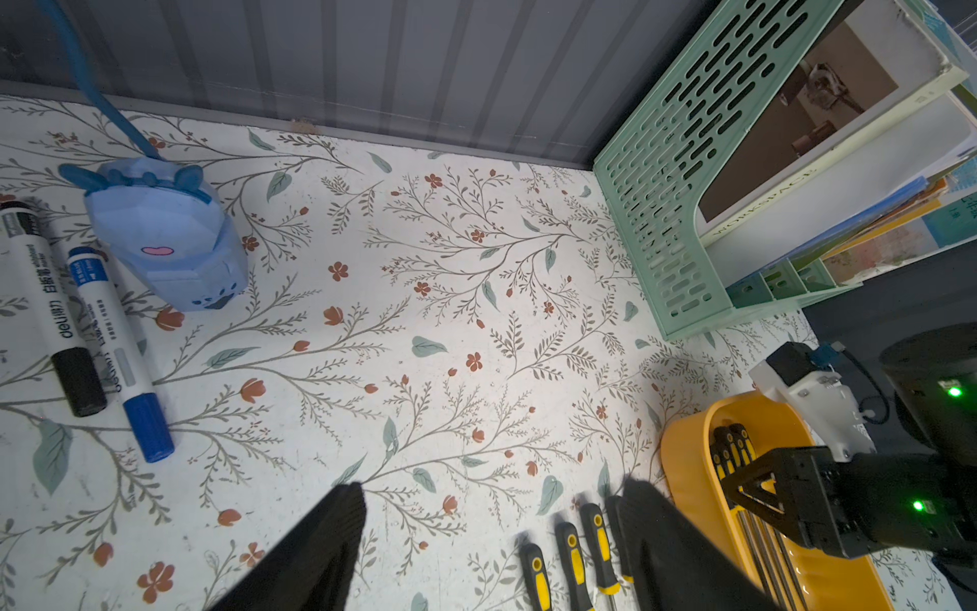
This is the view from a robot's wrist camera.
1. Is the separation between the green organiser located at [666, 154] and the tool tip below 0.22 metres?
no
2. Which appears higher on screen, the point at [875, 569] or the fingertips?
the fingertips
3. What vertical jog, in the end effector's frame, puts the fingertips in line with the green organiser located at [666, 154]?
0.057 metres up
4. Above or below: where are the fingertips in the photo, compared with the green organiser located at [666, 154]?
below
